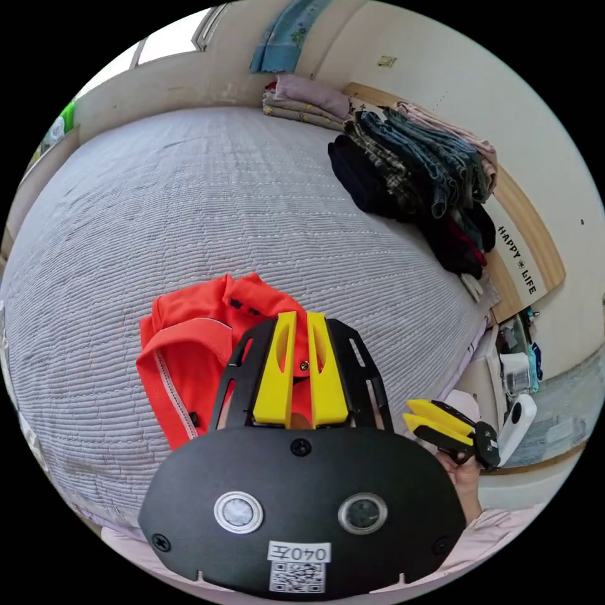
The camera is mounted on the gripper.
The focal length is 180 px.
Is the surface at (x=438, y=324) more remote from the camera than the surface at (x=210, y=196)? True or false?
True.
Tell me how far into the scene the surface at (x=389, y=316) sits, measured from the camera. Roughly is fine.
329 mm.
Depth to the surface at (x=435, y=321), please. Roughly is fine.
384 mm.
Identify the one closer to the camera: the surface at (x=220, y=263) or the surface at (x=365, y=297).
The surface at (x=220, y=263).
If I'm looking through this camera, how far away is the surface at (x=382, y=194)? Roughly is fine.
444 mm.
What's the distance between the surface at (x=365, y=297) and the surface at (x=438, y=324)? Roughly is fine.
246 mm.
